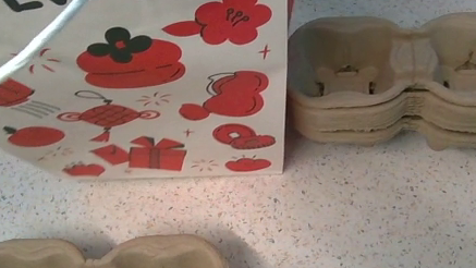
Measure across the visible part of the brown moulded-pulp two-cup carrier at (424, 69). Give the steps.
Real size ~ 9.5 cm
Edge pixels: (424, 25), (426, 137)
Size in pixels = sqrt((426 - 424)**2 + (137 - 25)**2) = 112 px
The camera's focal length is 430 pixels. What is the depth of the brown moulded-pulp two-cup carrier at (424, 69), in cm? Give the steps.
Depth = focal length * real size / size in pixels = 430 * 9.5 / 112 = 36.5 cm
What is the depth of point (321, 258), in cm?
35.7
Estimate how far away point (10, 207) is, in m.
0.405
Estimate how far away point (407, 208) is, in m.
0.376
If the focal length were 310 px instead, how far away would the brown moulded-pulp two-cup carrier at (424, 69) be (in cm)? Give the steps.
Depth = focal length * real size / size in pixels = 310 * 9.5 / 112 = 26.3 cm
